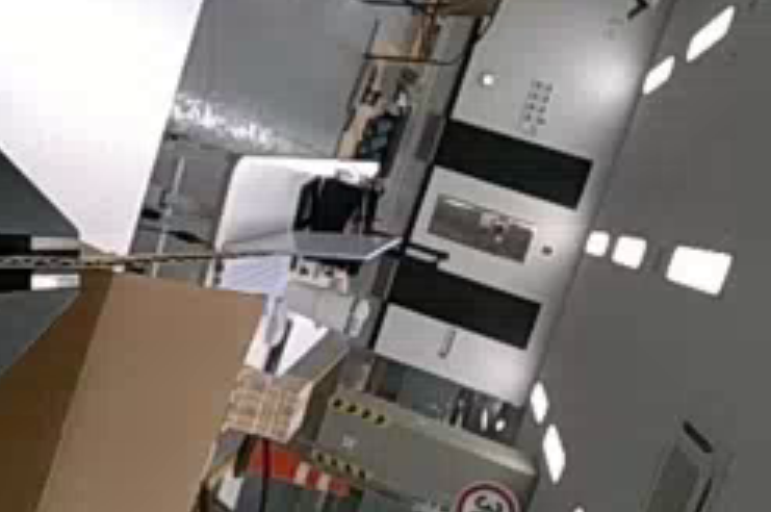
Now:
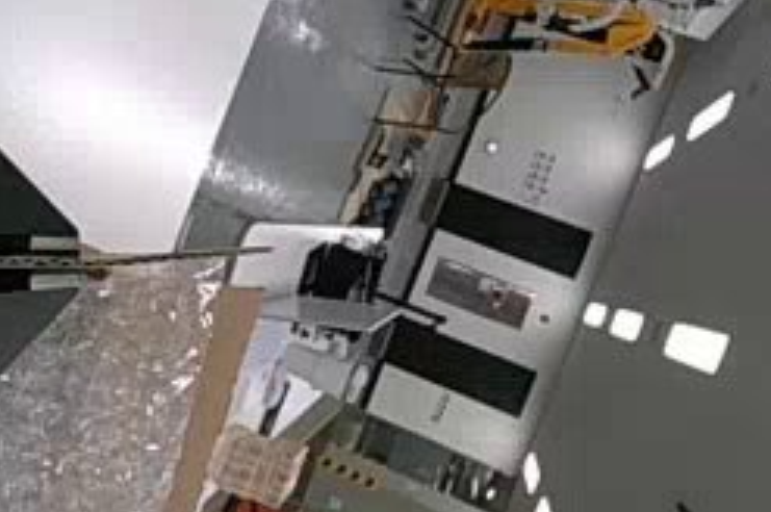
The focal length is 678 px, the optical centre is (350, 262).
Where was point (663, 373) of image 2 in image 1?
[666, 297]
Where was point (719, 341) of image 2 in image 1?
[722, 263]
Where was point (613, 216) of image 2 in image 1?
[613, 143]
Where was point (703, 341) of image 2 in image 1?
[706, 263]
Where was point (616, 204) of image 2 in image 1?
[616, 130]
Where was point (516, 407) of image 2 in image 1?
[522, 340]
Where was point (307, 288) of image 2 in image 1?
[303, 224]
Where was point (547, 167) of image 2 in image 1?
[544, 96]
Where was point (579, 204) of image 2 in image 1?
[578, 133]
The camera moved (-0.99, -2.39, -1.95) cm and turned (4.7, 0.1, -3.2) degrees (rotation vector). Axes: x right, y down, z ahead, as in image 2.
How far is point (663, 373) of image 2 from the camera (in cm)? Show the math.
Match in image 1: (666, 297)
Lens distortion: small
Without the rotation = (666, 297) rotated by (-4.7, -0.1, 3.2) degrees = (663, 371)
Shift in y = 371 - 373 = -2 px, too small to triangulate
Depth by eye ~ 564.0 cm
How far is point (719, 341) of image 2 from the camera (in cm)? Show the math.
Match in image 1: (722, 263)
Lens distortion: small
Without the rotation = (722, 263) rotated by (-4.7, -0.1, 3.2) degrees = (720, 340)
Shift in x = 720 - 719 = 1 px, too small to triangulate
Depth by eye ~ 463.5 cm
